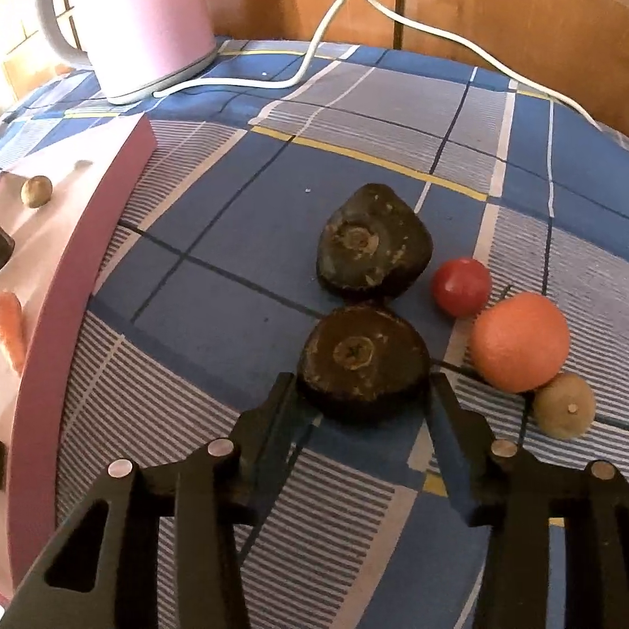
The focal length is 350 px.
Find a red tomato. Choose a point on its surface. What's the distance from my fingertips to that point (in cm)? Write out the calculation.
Where the fingertips would meet: pixel (363, 384), depth ~ 12.9 cm
Red tomato: pixel (461, 287), depth ~ 13.4 cm
Ahead = object depth - fingertip depth = 13.4 - 12.9 = 0.5 cm
Right of the fingertips ~ 3.9 cm
Down from the fingertips ~ -3.7 cm
Straight-line distance = sqrt(ahead**2 + right**2 + down**2) = sqrt(0.5**2 + 3.9**2 + (-3.7)**2) = 5.4 cm
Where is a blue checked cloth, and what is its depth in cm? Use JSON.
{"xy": [623, 244], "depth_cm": 17.8}
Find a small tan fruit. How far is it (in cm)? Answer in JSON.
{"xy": [564, 405], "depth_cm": 10.4}
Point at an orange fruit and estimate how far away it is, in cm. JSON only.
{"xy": [518, 341], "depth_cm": 10.9}
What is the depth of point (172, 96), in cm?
26.3
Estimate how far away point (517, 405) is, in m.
0.124
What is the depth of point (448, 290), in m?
0.136
